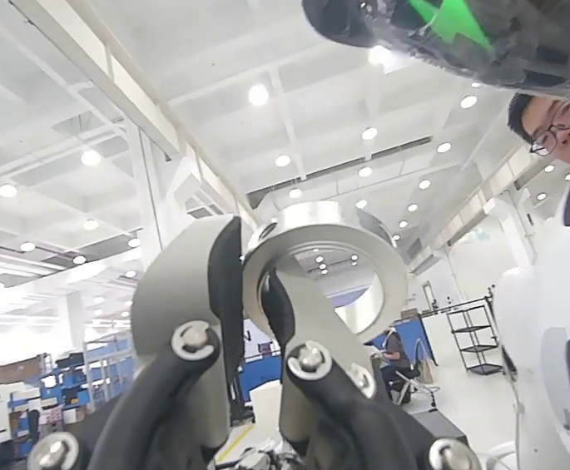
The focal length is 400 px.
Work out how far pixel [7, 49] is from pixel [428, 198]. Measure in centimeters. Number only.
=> 672.9
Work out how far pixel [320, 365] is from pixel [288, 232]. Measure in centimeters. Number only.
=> 3.9
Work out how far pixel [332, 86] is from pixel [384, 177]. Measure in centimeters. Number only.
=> 242.0
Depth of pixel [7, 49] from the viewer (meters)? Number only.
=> 3.523
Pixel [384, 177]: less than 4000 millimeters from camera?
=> No
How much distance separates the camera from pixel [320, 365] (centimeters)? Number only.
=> 8.3
